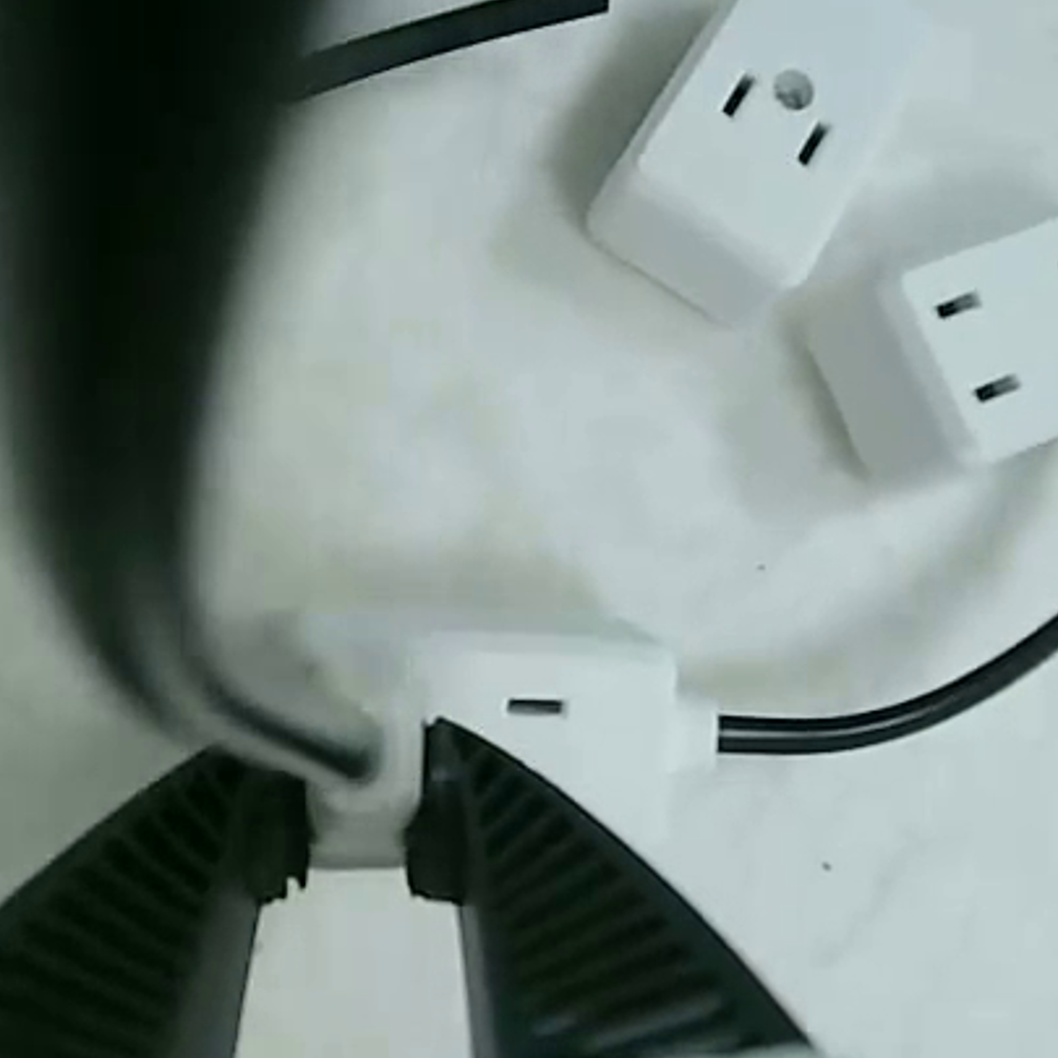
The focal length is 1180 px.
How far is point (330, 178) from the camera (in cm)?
18.1
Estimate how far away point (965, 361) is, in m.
0.175
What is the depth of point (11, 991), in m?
0.089
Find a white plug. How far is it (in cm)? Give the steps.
Position in the image: (735, 181)
Edges: (688, 60), (863, 171)
Size in pixels = sqrt((863 - 688)^2 + (171 - 60)^2) = 207 px
Real size ≈ 3.0 cm
Depth = focal length * real size / size in pixels = 1180 * 3.0 / 207 = 17.1 cm
